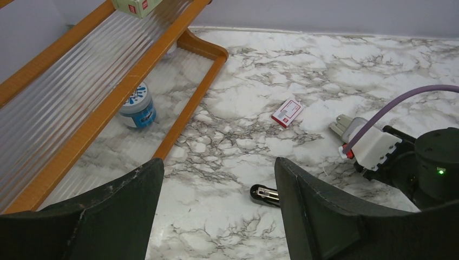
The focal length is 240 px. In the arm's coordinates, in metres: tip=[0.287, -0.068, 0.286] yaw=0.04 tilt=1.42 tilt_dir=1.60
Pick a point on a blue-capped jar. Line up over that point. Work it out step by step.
Blue-capped jar: at (137, 111)
Where the gripper would land: (209, 231)
Error right in the picture: about -0.133 m
Error up in the picture: about 0.177 m
Picture right, in the arm's axes = (cos(yaw), sin(yaw)) = (cos(0.04), sin(0.04)) = (0.999, 0.040)
Picture up, in the arm's axes = (-sin(yaw), cos(yaw)) = (-0.040, 0.999)
Move = error right * picture right + error up * picture up = -0.133 * (0.999, 0.040) + 0.177 * (-0.040, 0.999) = (-0.140, 0.172) m
Target = tip + move = (0.287, -0.068) + (-0.140, 0.172) = (0.147, 0.104) m
Distance to move = sqrt((-0.140)^2 + 0.172^2) = 0.222 m
Lined up before moving (within 0.02 m)? 0.222 >= 0.02, so no
